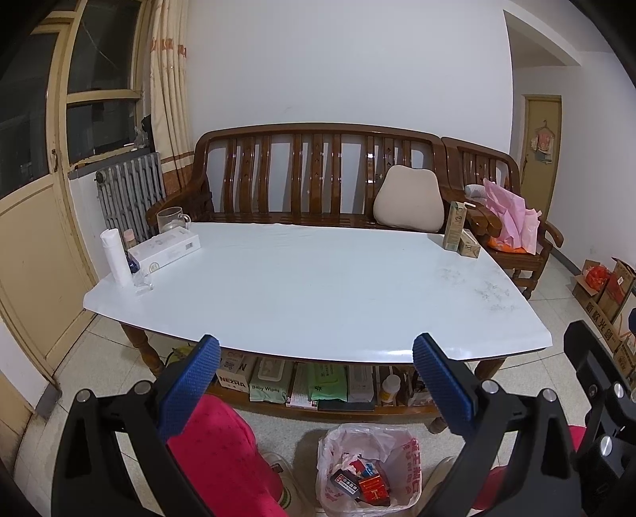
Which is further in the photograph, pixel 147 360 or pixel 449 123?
pixel 449 123

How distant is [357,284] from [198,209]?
142.4 centimetres

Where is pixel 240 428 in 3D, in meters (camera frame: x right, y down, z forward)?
(-0.112, 0.239, 0.292)

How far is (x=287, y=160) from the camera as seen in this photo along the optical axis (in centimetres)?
149.6

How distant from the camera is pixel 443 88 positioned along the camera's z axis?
1.152 m

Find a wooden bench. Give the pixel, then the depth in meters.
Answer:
(318, 175), 1.451 meters

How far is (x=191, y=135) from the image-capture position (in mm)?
1395

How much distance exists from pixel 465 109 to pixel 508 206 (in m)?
0.796

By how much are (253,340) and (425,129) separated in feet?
5.382

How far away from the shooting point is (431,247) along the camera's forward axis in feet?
2.081

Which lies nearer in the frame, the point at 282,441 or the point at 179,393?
the point at 179,393

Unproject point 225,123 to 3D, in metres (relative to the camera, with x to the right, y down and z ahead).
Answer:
(-0.623, -0.996, 1.389)

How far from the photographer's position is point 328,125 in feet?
4.413

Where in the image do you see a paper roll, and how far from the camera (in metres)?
[115, 256], 0.419 metres

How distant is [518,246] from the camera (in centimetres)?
100.5

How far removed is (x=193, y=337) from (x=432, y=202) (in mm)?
1312

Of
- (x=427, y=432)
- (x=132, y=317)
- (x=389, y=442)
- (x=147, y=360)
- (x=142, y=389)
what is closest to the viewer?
(x=142, y=389)

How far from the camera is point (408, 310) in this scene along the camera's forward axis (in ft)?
1.366

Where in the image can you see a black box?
(344, 481)

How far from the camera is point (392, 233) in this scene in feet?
2.328

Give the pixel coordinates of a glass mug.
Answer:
(170,219)

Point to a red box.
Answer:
(373, 487)

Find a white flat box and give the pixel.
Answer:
(165, 248)
